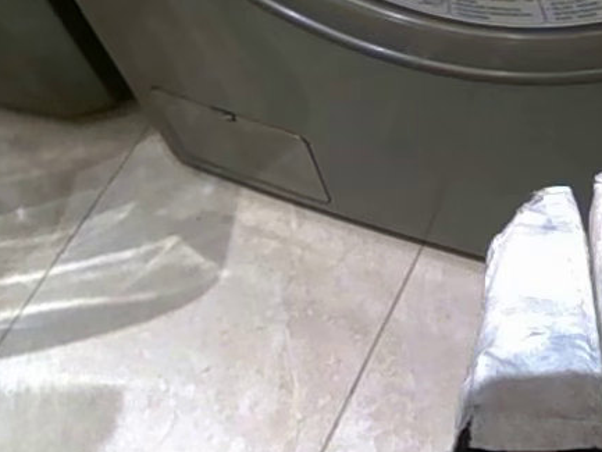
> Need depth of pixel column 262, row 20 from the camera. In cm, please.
~66.7 cm
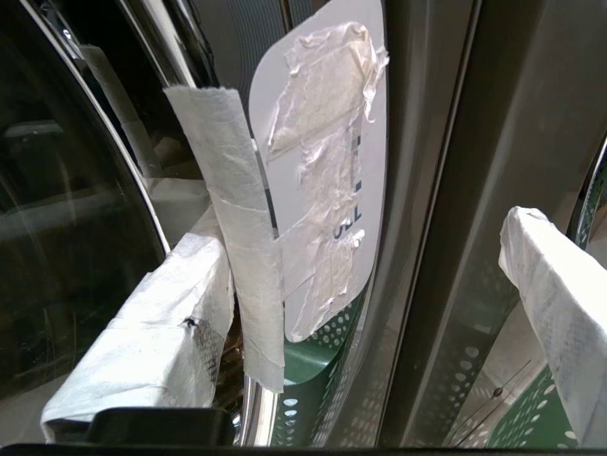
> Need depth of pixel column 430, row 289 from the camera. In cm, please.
~28.8 cm
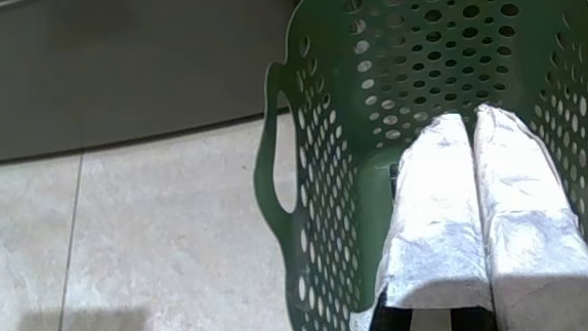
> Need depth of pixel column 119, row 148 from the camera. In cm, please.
~94.8 cm
